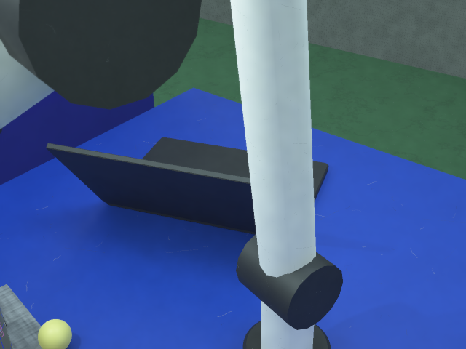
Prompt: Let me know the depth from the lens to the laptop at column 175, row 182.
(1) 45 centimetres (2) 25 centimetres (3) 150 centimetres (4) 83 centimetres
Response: 4

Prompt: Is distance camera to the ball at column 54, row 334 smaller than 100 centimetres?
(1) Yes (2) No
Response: 1

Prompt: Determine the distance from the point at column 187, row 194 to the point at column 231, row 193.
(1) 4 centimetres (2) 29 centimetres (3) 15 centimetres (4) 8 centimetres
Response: 4

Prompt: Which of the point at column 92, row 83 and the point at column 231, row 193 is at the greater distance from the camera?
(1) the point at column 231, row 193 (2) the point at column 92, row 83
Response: 1

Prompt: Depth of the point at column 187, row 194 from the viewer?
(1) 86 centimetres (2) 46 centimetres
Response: 1

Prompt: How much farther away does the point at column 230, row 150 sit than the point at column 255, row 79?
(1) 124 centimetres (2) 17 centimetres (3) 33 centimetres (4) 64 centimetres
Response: 4

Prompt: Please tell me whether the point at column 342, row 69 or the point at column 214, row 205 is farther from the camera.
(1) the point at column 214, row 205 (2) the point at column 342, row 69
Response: 2

